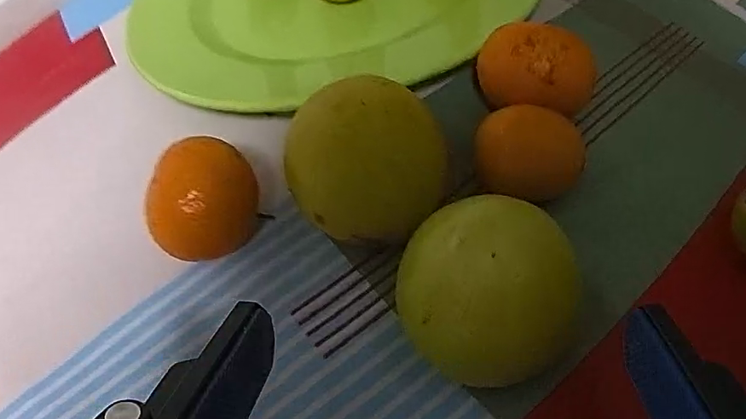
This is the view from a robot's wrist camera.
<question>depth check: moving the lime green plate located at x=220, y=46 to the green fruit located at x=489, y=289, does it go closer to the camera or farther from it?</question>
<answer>Closer.</answer>
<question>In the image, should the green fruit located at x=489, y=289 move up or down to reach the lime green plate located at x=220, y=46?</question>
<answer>Up.</answer>
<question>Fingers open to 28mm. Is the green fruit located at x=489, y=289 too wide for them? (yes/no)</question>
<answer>Yes.</answer>
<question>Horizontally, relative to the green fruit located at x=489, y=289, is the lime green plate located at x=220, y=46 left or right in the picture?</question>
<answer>Left.</answer>
